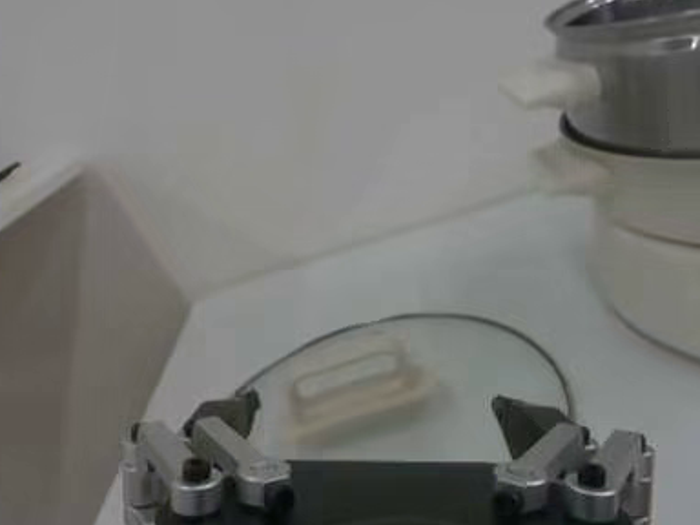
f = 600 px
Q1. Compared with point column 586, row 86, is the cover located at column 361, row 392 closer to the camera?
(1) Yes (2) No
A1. 2

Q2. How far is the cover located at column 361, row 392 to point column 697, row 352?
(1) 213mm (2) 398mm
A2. 1

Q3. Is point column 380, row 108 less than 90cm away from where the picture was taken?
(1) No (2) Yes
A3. 2

